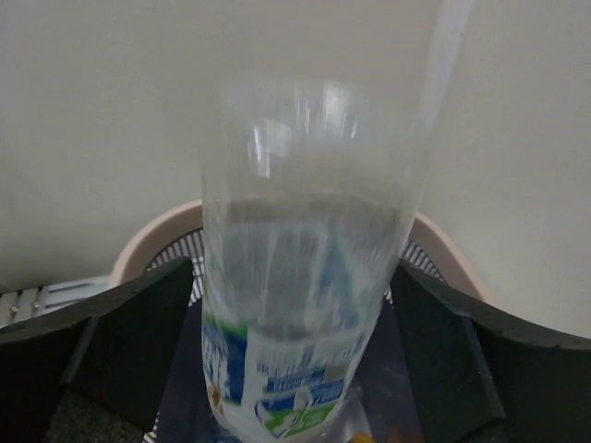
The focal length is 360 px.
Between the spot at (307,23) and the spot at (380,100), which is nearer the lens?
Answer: The spot at (307,23)
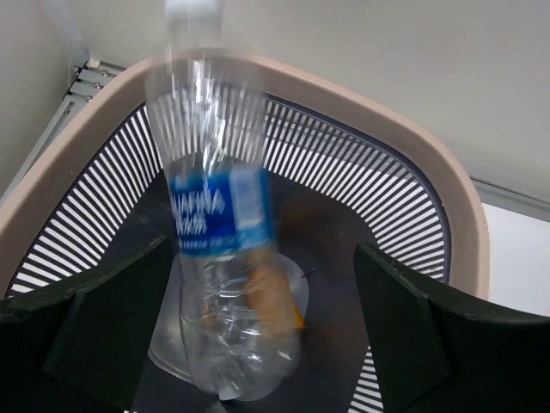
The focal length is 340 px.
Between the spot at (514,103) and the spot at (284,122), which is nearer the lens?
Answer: The spot at (284,122)
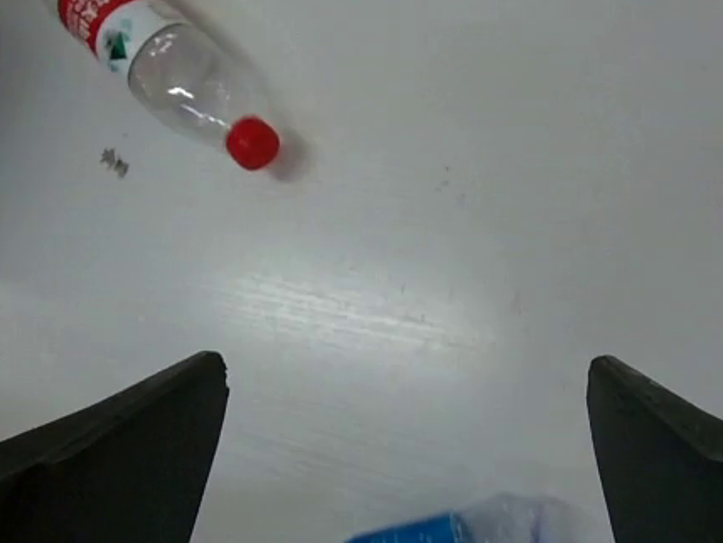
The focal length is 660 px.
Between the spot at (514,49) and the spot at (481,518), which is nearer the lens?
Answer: The spot at (481,518)
